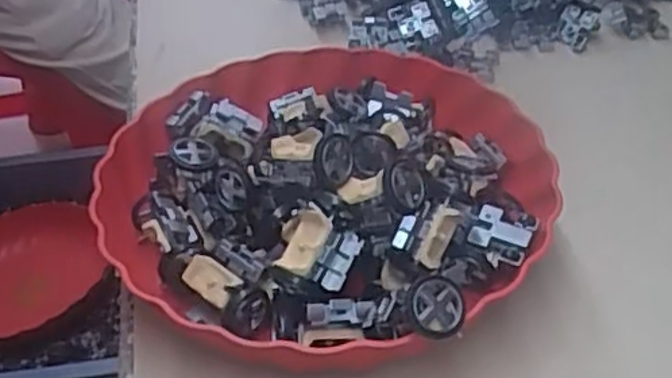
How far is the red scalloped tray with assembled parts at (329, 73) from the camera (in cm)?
46.1
